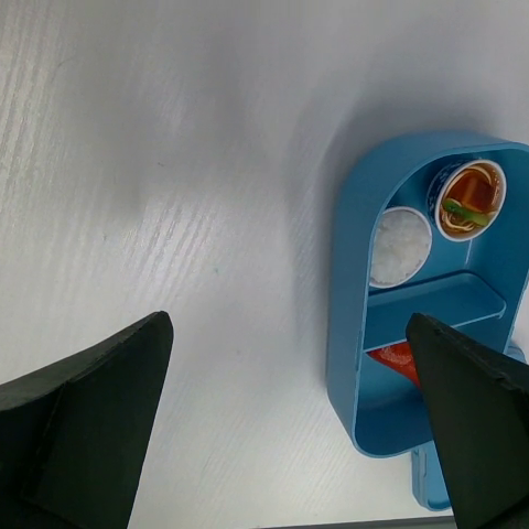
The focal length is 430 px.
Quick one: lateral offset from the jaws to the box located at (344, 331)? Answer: Best guess: 25 mm to the right.
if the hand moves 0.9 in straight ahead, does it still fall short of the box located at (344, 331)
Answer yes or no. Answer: Yes
